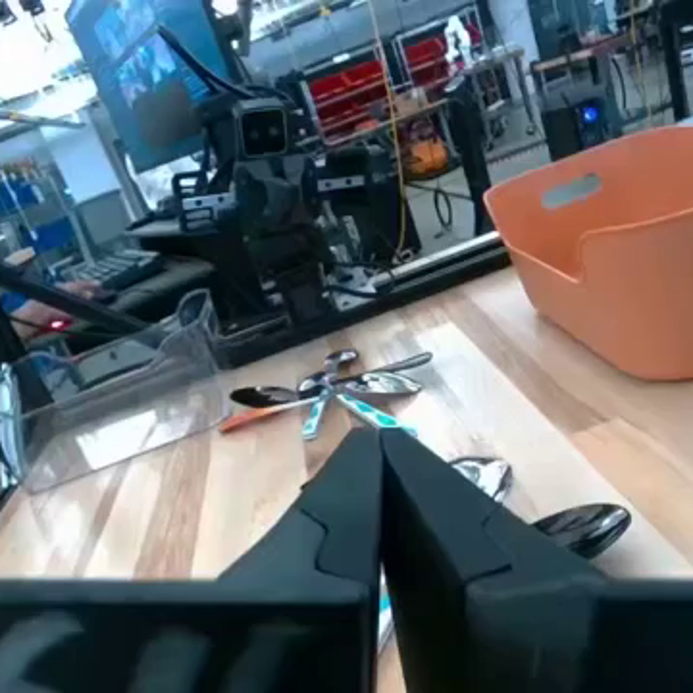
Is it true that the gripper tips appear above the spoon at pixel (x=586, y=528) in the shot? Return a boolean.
True.

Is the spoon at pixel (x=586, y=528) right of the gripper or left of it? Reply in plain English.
The side of the gripper that the spoon at pixel (x=586, y=528) is on is the right.

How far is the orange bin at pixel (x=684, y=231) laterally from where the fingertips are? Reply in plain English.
The left/right gap between the gripper fingers and the orange bin measures 204 mm to the right.

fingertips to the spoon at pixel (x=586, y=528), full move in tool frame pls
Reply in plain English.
Measured from the fingertips in the tool frame, the spoon at pixel (x=586, y=528) lies 113 mm to the right, 122 mm down and 144 mm forward.

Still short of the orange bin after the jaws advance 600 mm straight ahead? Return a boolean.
false

